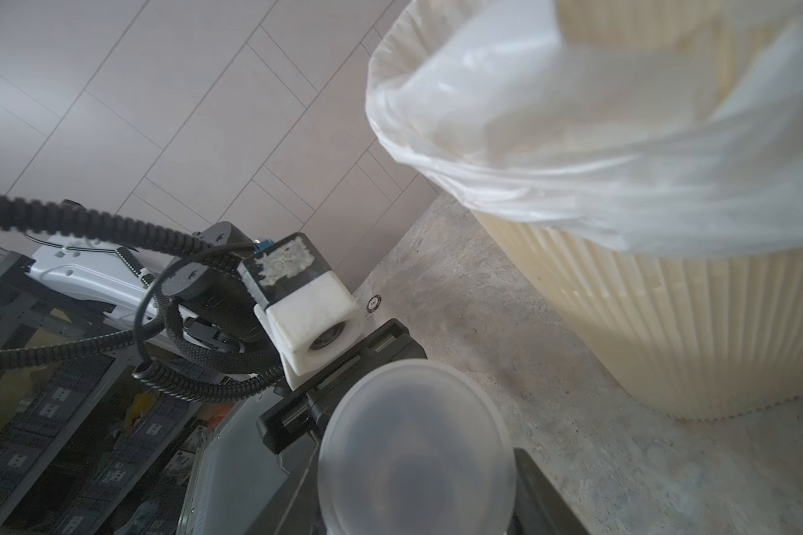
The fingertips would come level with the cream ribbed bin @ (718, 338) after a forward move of 48 millimetres.
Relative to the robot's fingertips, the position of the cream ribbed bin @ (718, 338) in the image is higher.
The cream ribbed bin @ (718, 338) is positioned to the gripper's right.
